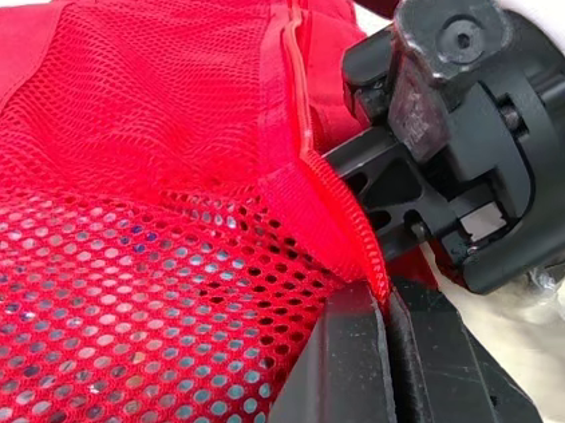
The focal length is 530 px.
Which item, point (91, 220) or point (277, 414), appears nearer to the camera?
point (277, 414)

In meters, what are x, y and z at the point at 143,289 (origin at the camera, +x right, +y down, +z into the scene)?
(-0.031, 0.018, 0.120)

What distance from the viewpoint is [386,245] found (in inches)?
4.38

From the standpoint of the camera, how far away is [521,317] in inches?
5.75

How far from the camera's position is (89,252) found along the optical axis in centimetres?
12.9

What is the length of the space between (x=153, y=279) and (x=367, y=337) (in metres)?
0.066

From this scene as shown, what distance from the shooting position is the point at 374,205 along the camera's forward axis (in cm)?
11.1

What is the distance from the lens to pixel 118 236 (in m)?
0.133

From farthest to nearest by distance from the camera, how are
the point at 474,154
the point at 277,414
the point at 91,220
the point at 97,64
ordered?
the point at 97,64
the point at 91,220
the point at 474,154
the point at 277,414

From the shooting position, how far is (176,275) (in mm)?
123

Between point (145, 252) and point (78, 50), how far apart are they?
110 mm

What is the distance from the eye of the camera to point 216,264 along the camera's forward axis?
12.6cm

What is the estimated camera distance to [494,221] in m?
0.104

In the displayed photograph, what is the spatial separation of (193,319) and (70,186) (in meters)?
0.062

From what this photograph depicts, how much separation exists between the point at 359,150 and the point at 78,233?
0.072 meters

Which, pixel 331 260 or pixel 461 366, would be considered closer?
pixel 461 366

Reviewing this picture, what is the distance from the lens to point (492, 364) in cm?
6.6

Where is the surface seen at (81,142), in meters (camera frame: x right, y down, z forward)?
(-0.062, -0.021, 0.169)

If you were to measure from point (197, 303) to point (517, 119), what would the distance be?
75 millimetres

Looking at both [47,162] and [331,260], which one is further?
[47,162]

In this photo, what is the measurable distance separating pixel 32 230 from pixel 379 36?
9.5cm

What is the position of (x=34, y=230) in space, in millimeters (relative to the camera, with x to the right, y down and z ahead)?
(-61, 5, 134)

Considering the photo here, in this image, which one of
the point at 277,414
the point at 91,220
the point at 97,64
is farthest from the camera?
the point at 97,64
